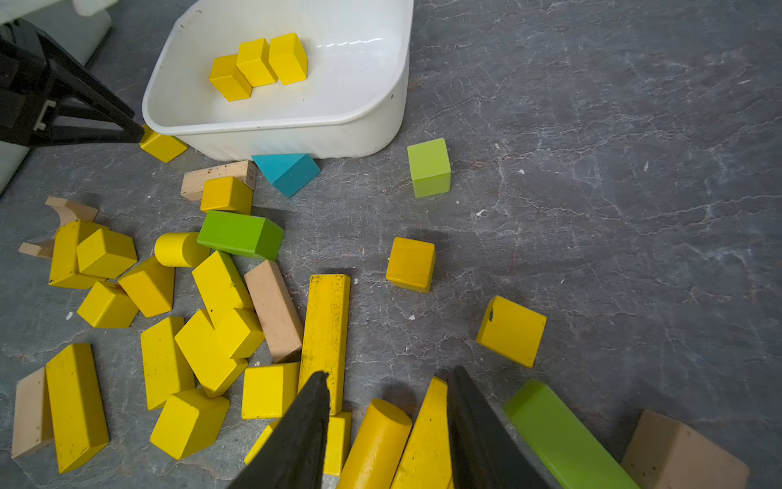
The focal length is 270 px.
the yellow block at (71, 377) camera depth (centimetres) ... 24
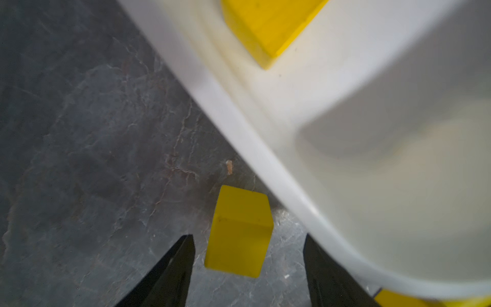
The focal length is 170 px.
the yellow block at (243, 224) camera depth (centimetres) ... 8
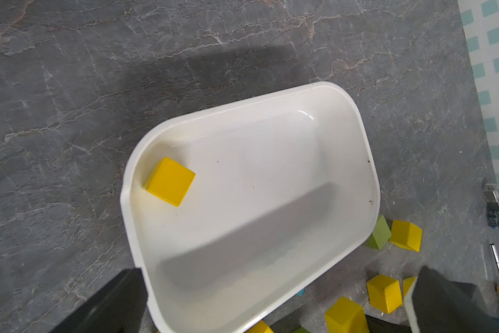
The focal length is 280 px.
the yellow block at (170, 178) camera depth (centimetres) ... 24
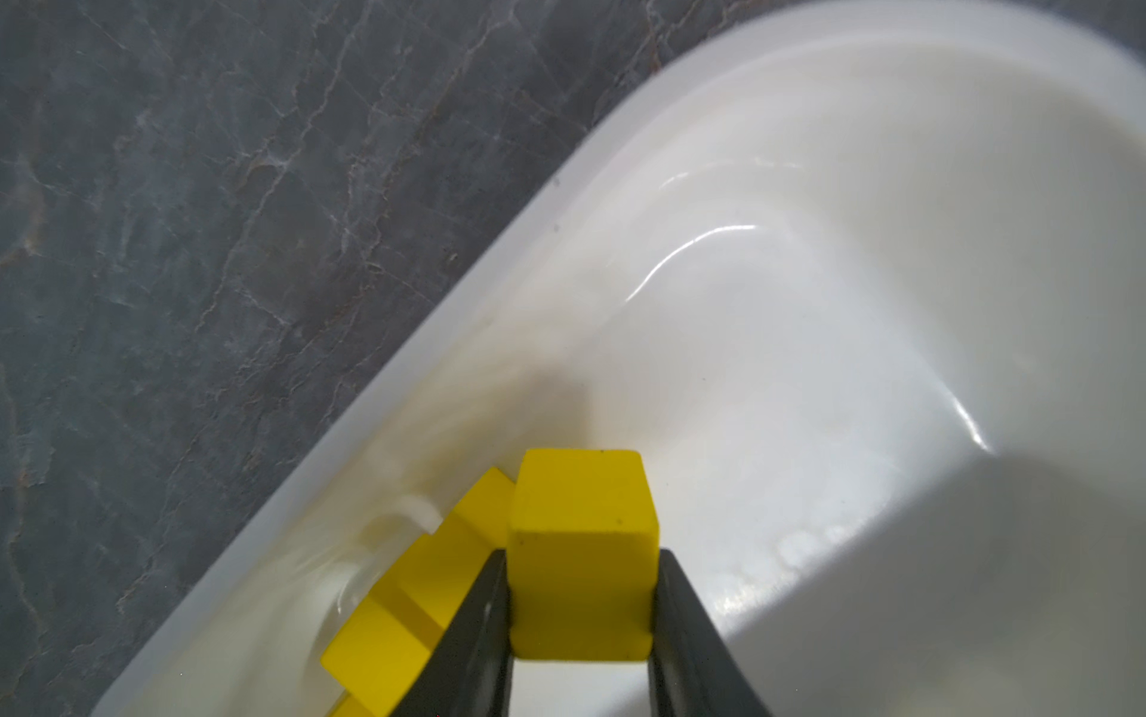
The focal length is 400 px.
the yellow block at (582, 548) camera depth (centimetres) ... 8
